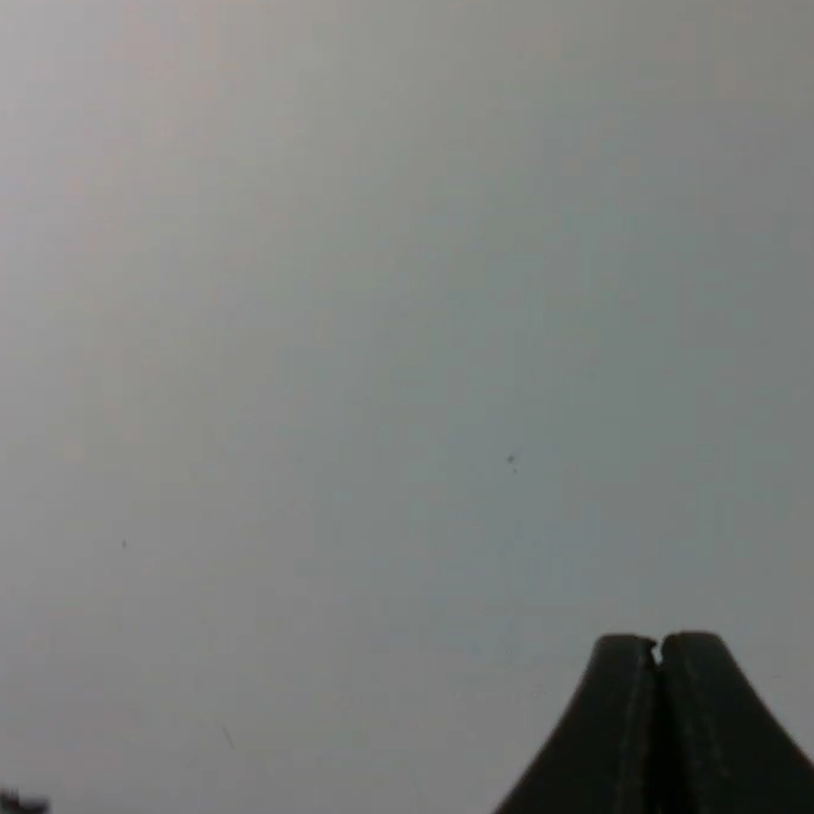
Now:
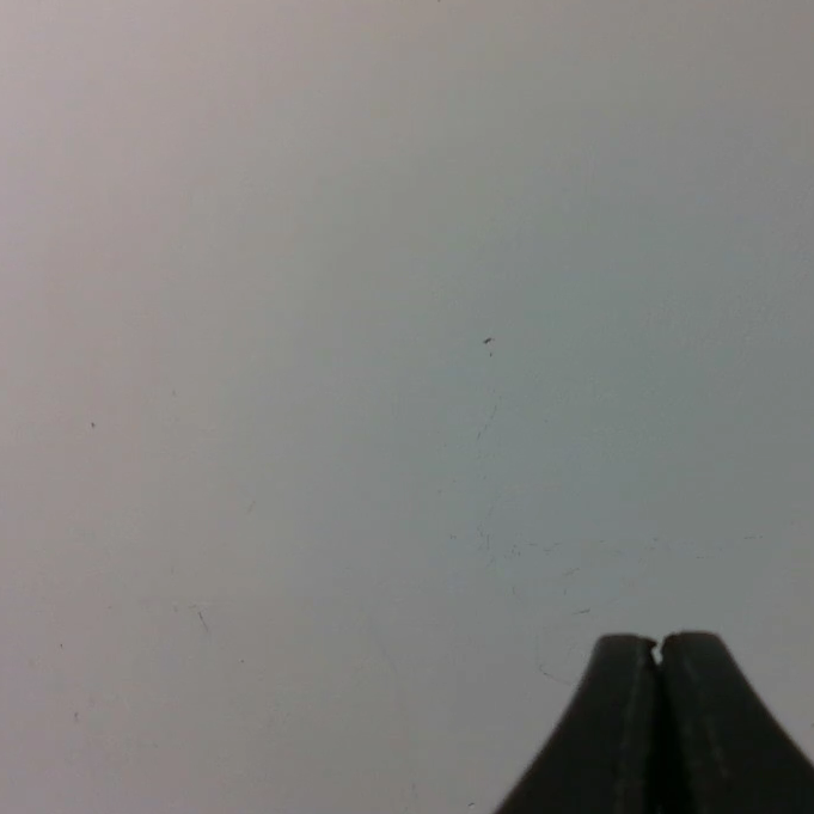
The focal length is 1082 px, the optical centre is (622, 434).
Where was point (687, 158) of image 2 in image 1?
[709, 299]
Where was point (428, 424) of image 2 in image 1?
[459, 555]
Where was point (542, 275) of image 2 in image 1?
[570, 410]
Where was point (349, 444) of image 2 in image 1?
[381, 574]
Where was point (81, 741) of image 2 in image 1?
out of view
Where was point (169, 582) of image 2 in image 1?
[201, 713]
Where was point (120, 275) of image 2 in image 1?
[165, 413]
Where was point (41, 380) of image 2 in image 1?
[85, 514]
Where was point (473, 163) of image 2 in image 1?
[505, 305]
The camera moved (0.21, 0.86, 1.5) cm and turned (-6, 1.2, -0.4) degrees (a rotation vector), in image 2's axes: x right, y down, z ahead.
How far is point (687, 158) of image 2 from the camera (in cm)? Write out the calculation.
Same point in image 1: (709, 299)
Lens distortion: small
With the camera's turn undone = (709, 299) rotated by (6, -1.2, 0.4) degrees = (689, 183)
Shift in y = 183 − 158 = 25 px
Pixels from centre = 183 − 434 = -251 px
Depth = (focal length × move down − pixels from centre × move ahead) / shift = (1082 × 0.86 − (-251) × 1.5) / 25 = (930.52 − (-376.5)) / 25 = 1307.02 / 25 = 52.3 cm
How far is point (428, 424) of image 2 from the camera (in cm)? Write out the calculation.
Same point in image 1: (459, 555)
Lens distortion: small
With the camera's turn undone = (459, 555) rotated by (6, -1.2, 0.4) degrees = (436, 440)
Shift in y = 440 − 424 = 16 px
Pixels from centre = 440 − 434 = 6 px
Depth = (focal length × move down − pixels from centre × move ahead) / shift = (1082 × 0.86 − 6 × 1.5) / 16 = (930.52 − 9) / 16 = 921.52 / 16 = 57.6 cm
